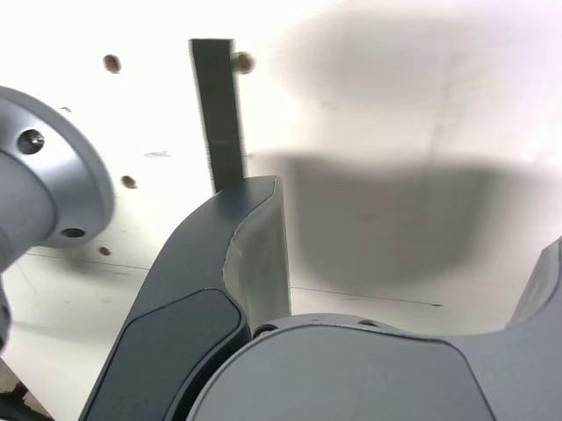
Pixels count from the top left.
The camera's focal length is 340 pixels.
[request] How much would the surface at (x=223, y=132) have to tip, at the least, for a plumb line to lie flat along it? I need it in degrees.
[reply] 89°.
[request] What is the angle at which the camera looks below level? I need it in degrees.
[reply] 53°.
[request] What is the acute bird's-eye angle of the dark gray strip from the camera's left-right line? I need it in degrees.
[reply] 88°.
